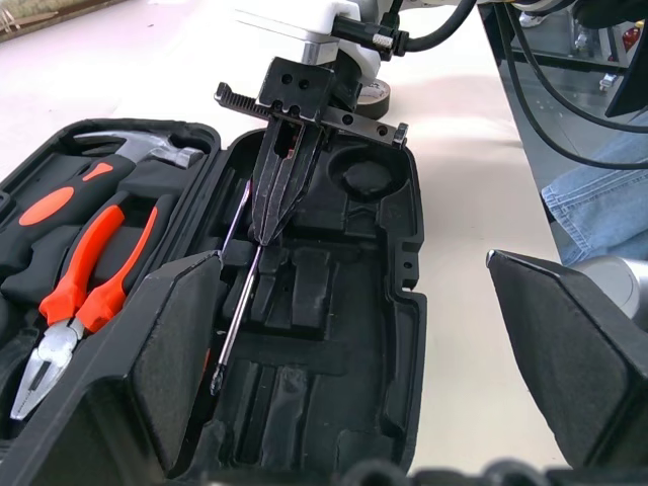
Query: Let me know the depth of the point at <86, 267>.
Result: 23.3 cm
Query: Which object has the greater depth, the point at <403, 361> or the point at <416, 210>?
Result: The point at <416, 210>
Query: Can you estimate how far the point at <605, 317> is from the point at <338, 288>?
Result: 18.0 cm
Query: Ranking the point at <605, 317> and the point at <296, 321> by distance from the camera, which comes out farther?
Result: The point at <296, 321>
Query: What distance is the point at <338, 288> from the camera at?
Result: 24.1 cm
